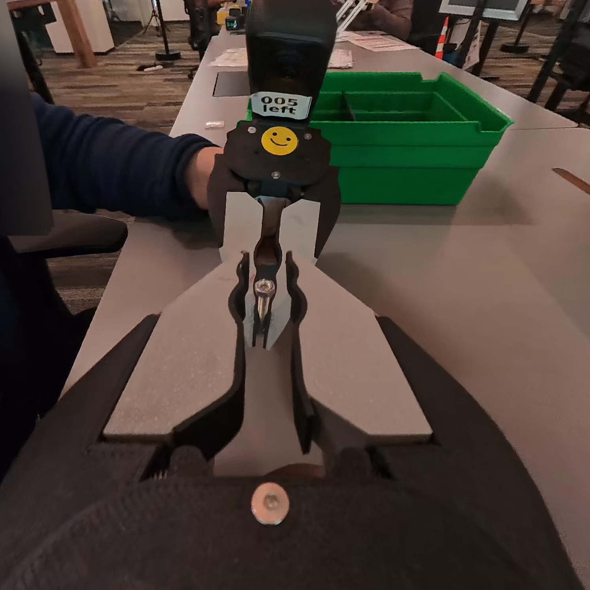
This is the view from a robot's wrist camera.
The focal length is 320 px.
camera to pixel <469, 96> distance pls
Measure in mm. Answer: 405 mm.
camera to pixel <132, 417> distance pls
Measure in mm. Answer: 65 mm.
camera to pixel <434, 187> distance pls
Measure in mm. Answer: 390 mm.
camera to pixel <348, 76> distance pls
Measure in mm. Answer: 465 mm.
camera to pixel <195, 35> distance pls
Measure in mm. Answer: 3601 mm.
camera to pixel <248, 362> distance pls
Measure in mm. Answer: 244 mm.
